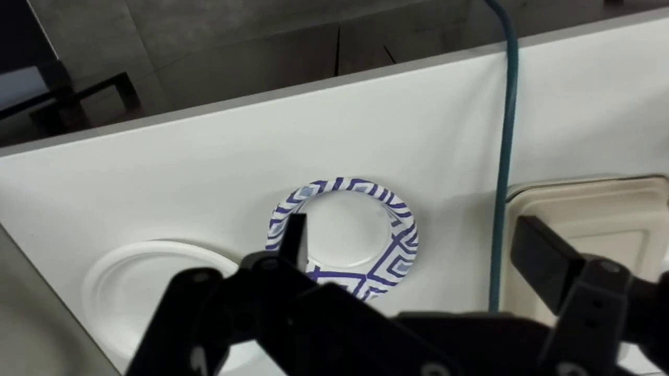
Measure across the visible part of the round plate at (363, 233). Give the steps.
Actual size ≈ 14.9 cm
Edges: (278, 204), (413, 260)
Apparent size = sqrt((413 - 278)^2 + (260 - 204)^2) = 146 px
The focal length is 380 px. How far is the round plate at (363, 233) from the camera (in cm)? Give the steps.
Distance = focal length * actual size / apparent size = 380 * 14.9 / 146 = 38.8 cm
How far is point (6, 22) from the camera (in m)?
1.11
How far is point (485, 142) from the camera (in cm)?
36.6
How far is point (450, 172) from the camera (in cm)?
38.2
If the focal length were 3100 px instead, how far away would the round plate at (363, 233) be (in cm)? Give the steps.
Distance = focal length * actual size / apparent size = 3100 * 14.9 / 146 = 316.4 cm
